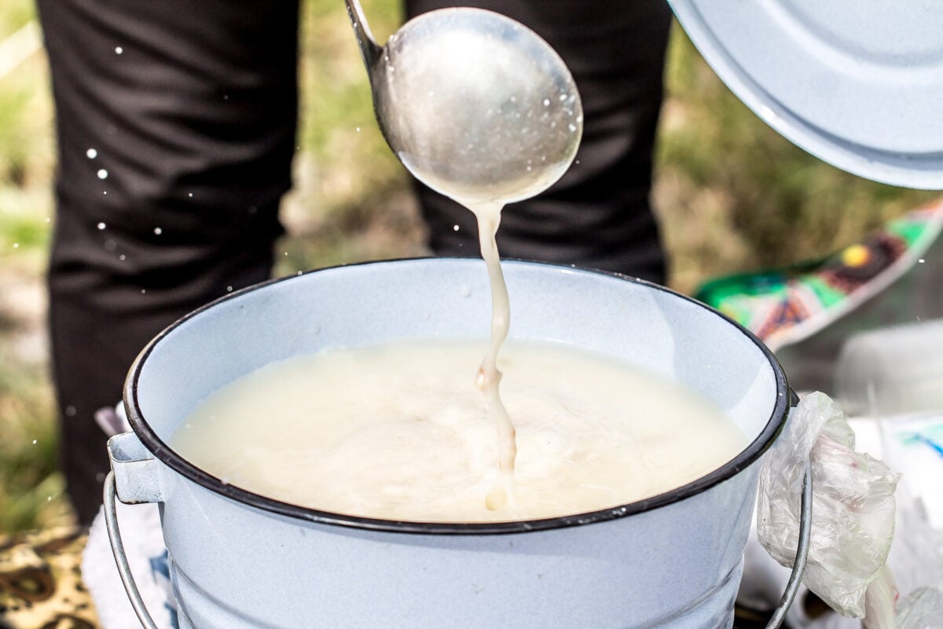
Camera-to-bucket rim range? -> 25.2 in
What's the range from the camera to the plastic bag located at (833, 512)? -> 31.0 in
Between the point at (197, 93) and the point at (651, 456), which is nearer the lens? -> The point at (651, 456)
distance camera the point at (739, 42) -> 34.9 in
Depth of the point at (315, 455) from the viewer? -> 31.4 in
Please determine how far apart the plastic bag located at (833, 512) and the bucket rim located at (429, 525) are. -> 9.6 in
